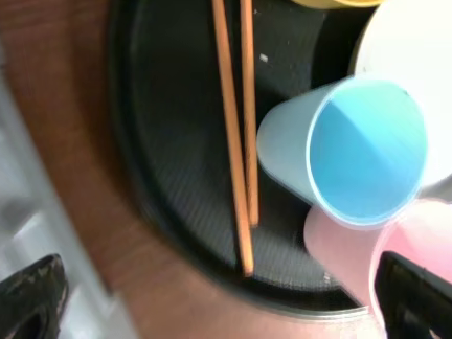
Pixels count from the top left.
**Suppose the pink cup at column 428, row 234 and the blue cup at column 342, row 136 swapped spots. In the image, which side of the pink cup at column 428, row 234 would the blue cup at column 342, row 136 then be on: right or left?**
right

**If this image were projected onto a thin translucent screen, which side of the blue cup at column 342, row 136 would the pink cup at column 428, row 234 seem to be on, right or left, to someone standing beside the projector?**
right

